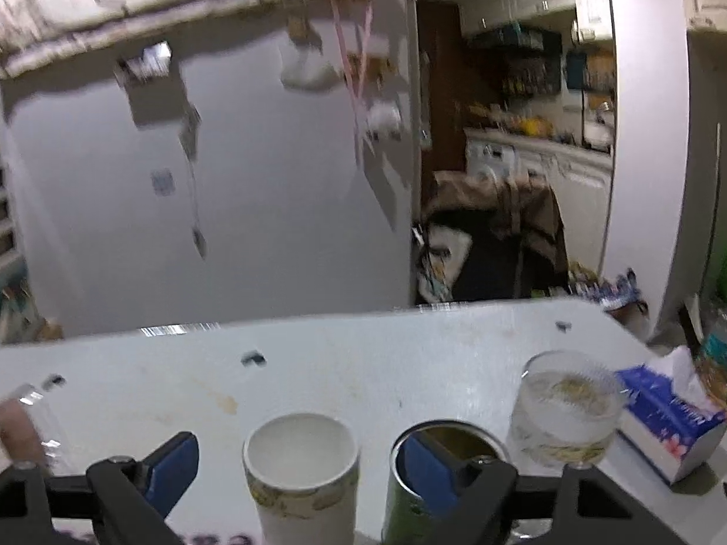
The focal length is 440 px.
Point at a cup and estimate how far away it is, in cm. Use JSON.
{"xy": [301, 460], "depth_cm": 24.0}
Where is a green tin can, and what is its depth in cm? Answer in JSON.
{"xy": [408, 520], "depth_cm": 23.3}
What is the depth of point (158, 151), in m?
1.013
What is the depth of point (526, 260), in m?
1.174
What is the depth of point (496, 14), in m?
2.070
